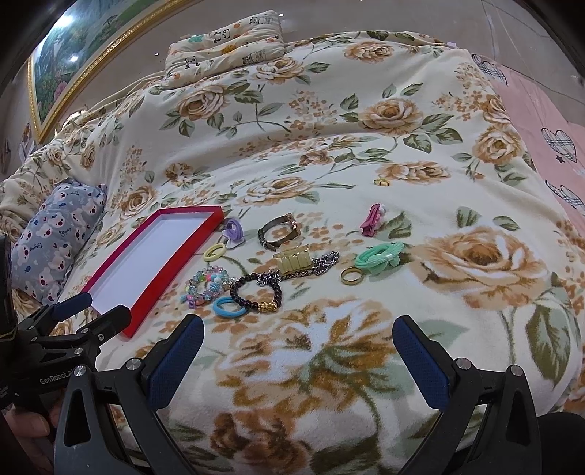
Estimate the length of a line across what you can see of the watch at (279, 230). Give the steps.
Real size: about 5.8 cm
Edges: (260, 243), (296, 221)
Size in pixels = sqrt((296 - 260)^2 + (243 - 221)^2) = 42 px
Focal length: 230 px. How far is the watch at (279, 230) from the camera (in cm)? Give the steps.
Depth = focal length * real size / size in pixels = 230 * 5.8 / 42 = 31.8 cm
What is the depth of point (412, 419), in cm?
10.2
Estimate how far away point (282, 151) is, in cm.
56.0
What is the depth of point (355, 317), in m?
0.175
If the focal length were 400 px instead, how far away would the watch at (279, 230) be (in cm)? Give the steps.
Depth = focal length * real size / size in pixels = 400 * 5.8 / 42 = 55.2 cm
